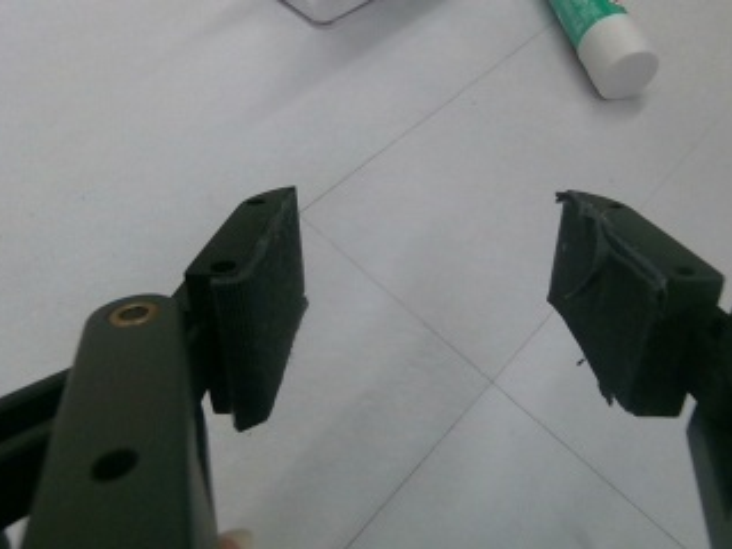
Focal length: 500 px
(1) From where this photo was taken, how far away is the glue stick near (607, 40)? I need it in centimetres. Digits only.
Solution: 20.2
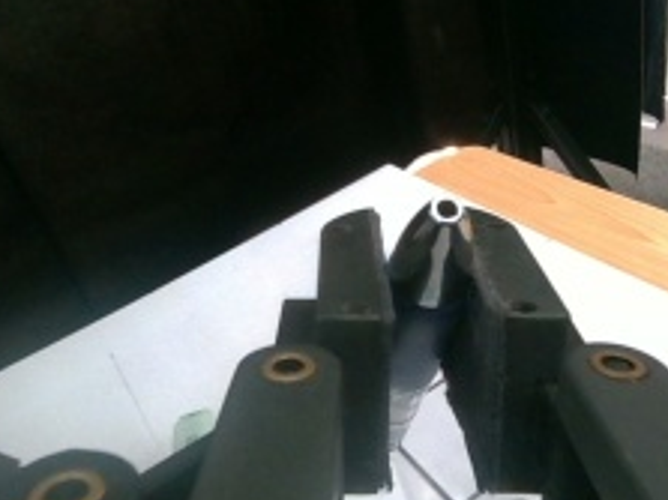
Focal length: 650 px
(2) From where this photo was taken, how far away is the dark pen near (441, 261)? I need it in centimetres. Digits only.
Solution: 9.3
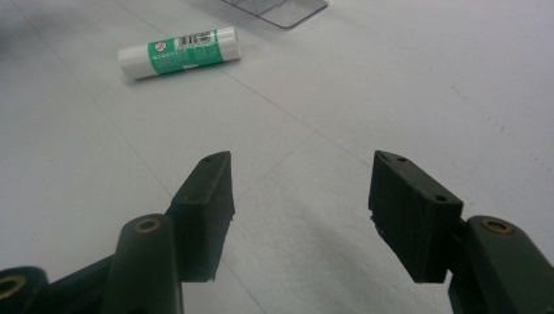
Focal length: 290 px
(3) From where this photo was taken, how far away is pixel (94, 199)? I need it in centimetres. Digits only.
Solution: 17.6
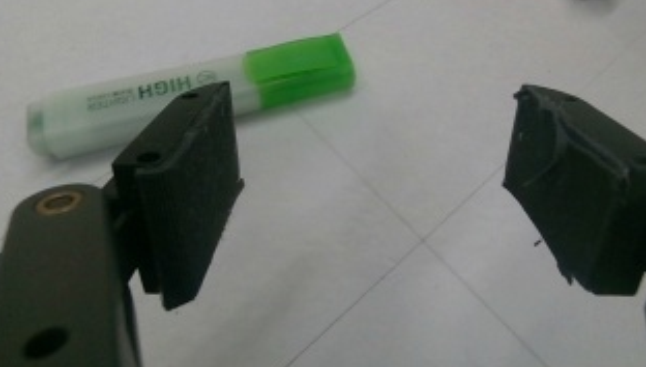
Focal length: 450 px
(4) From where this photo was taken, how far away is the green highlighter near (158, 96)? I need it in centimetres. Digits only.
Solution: 16.5
